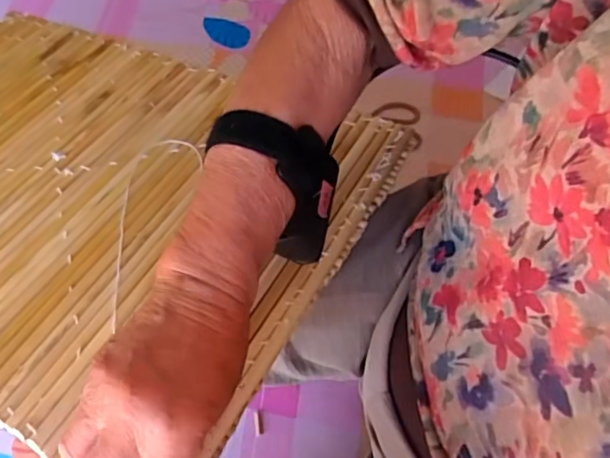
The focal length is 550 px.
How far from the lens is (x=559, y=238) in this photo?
0.864 feet

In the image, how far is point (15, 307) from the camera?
0.354m

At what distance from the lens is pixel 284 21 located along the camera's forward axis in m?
0.322

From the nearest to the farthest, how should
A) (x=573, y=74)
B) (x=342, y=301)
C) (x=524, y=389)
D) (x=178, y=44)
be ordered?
1. (x=573, y=74)
2. (x=524, y=389)
3. (x=342, y=301)
4. (x=178, y=44)

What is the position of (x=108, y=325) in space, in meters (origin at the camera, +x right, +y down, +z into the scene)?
(-0.131, 0.064, 0.354)

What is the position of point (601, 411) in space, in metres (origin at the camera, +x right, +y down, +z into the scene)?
(0.111, 0.070, 0.240)

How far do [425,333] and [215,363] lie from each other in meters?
0.142

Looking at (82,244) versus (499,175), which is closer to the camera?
(499,175)

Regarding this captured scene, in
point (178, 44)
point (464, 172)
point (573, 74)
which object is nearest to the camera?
point (573, 74)

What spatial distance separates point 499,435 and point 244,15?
774mm

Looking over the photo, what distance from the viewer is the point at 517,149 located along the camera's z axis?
0.281 metres

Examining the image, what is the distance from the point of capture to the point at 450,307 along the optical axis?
329mm

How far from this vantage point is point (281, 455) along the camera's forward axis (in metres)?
0.648

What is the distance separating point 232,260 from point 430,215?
15.8cm

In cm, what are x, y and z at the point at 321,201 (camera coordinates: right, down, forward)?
(0.9, -1.8, 36.1)

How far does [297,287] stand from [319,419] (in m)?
0.356

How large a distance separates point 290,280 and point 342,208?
7.7 cm

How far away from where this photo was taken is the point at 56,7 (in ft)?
2.943

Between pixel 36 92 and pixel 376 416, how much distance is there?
16.15 inches

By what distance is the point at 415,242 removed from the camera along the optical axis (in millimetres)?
433

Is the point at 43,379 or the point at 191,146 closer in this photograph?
the point at 43,379

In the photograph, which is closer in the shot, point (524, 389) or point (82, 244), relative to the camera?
point (524, 389)

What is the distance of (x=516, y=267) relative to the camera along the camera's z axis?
11.39 inches
